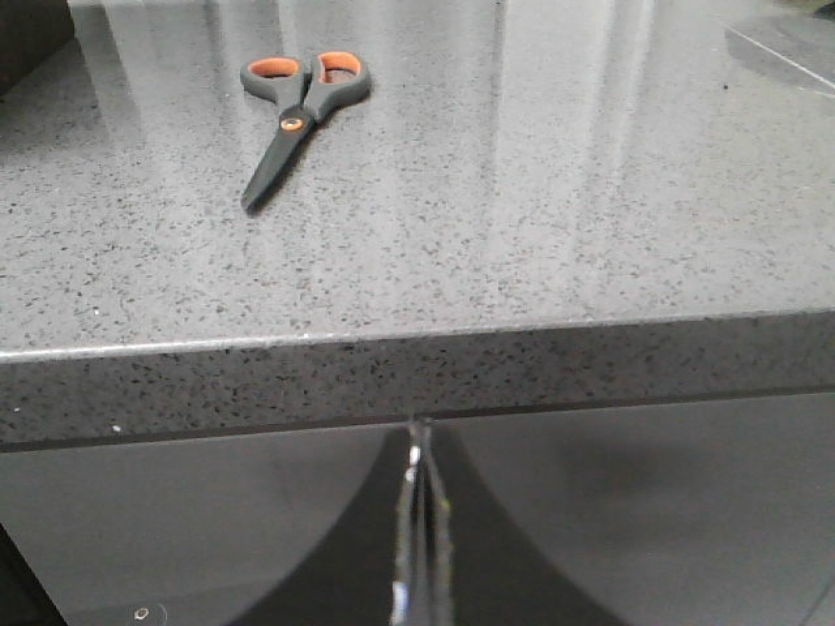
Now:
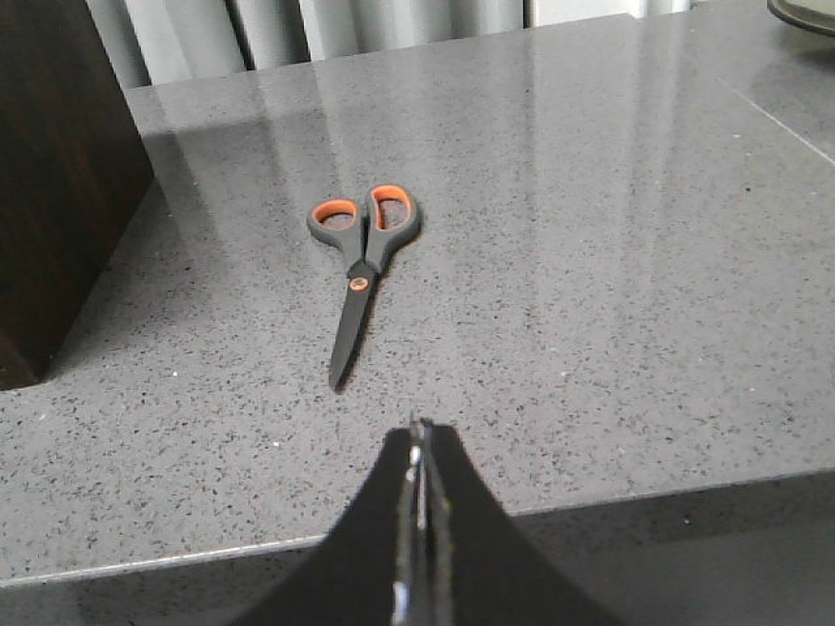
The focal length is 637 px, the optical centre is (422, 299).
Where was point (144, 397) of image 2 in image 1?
[12, 207]
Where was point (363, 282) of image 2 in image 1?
[296, 122]
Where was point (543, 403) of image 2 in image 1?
[492, 239]
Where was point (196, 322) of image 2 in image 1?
[92, 150]
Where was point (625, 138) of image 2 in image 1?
[599, 43]
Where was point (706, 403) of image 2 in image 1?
[677, 247]
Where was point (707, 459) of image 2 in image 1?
[678, 293]
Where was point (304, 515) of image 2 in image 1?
[189, 320]
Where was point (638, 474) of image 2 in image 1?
[598, 301]
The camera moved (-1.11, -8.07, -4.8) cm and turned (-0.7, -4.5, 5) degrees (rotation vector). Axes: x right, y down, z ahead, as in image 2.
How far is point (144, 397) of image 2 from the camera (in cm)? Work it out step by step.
Same point in image 1: (12, 207)
Lens distortion: small
Without the rotation = (12, 207) rotated by (0.7, 4.5, -5) degrees = (73, 236)
Shift in y = 236 − 397 = -161 px
Pixels from centre = 236 − 299 = -63 px
Depth = (focal length × move down − pixels from centre × move ahead) ÷ shift = (637 × (-8.07) − (-63) × (-4.8)) ÷ (-161) = (-5140.59 − 302.4) ÷ (-161) = -5442.99 ÷ (-161) = 33.8 cm
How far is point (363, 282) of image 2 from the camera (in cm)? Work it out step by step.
Same point in image 1: (296, 122)
Lens distortion: small
Without the rotation = (296, 122) rotated by (0.7, 4.5, -5) degrees = (332, 125)
Shift in y = 125 − 282 = -157 px
Pixels from centre = 125 − 299 = -174 px
Depth = (focal length × move down − pixels from centre × move ahead) ÷ shift = (637 × (-8.07) − (-174) × (-4.8)) ÷ (-157) = (-5140.59 − 835.2) ÷ (-157) = -5975.79 ÷ (-157) = 38.1 cm
